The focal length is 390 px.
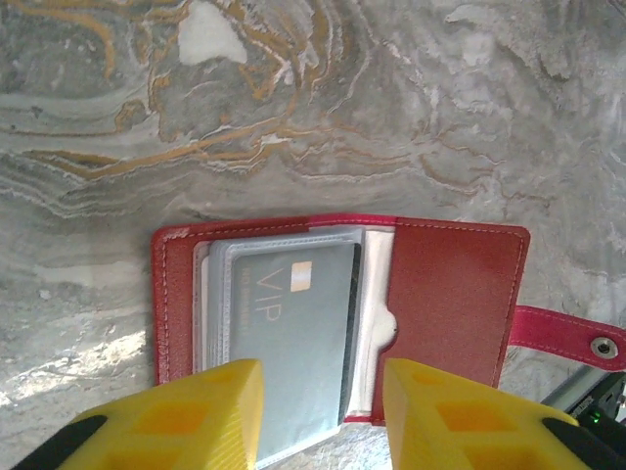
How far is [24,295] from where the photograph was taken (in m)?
0.106

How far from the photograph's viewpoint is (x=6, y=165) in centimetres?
9.7

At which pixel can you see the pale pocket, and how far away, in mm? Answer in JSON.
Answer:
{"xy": [377, 284], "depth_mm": 165}

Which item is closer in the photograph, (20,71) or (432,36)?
(20,71)

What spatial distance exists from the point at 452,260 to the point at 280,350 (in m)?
0.081

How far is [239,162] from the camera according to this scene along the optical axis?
0.131 meters

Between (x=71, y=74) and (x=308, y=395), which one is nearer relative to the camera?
(x=71, y=74)

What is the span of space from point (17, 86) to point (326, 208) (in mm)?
103

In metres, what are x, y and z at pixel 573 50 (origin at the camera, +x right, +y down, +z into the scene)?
(0.156, -0.113, 0.231)

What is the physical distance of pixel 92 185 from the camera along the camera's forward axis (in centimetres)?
10.9

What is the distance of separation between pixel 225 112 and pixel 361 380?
0.423 ft

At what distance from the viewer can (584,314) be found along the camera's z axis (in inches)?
13.70

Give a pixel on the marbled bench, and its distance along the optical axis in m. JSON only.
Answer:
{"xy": [391, 98], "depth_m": 0.162}

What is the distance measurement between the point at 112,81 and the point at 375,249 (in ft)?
0.356

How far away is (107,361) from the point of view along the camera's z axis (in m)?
0.122

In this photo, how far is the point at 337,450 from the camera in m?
0.198

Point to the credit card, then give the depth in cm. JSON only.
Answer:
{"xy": [290, 333], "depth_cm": 14.4}

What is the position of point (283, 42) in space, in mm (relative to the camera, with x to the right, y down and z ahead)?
(-12, -65, 130)

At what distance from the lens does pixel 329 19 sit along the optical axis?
137 millimetres

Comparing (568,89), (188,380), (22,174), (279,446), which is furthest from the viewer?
(568,89)

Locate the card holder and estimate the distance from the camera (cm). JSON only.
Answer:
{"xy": [450, 294], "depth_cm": 16.7}
